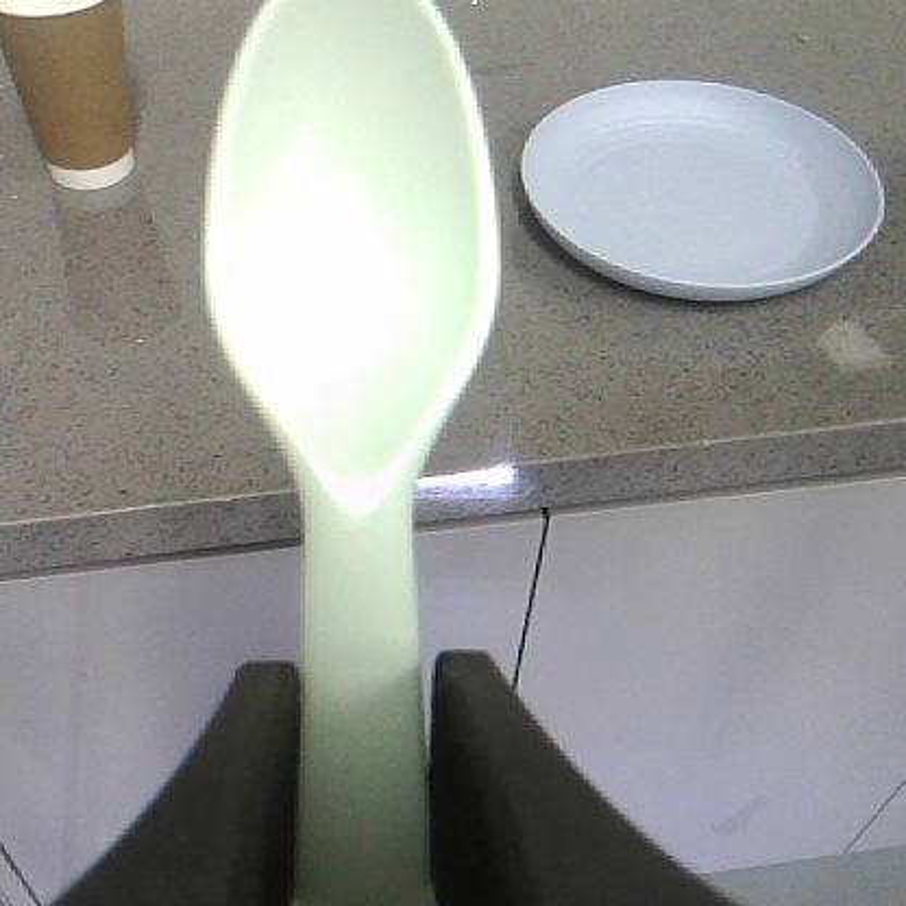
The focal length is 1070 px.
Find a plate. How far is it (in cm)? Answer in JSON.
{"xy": [704, 190], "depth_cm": 71.5}
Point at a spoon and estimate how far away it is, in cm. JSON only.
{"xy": [351, 234], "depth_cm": 15.2}
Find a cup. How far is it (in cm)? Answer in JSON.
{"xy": [62, 35], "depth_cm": 64.3}
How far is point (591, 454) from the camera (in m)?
0.574
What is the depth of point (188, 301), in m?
0.656
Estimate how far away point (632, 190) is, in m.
0.715
